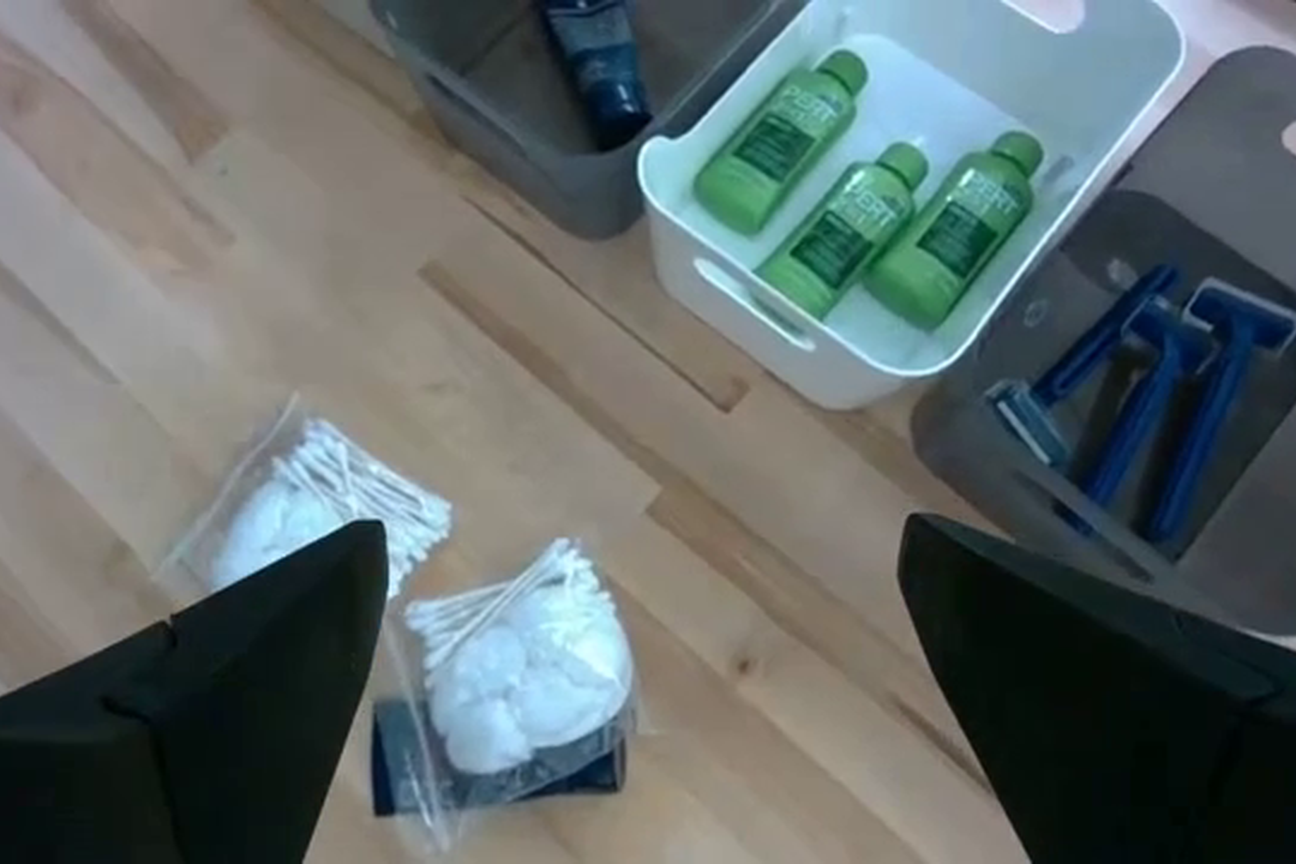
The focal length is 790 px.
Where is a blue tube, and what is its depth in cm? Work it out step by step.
Pixel: (601, 58)
Opposite edges: (573, 76), (635, 51)
Size in pixels = √((635 - 573)² + (76 - 51)²) = 67 px
Real size ≈ 3.3 cm
Depth = focal length × real size / size in pixels = 790 × 3.3 / 67 = 38.9 cm
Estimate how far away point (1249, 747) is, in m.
0.062
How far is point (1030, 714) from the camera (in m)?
0.087
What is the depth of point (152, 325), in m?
0.373
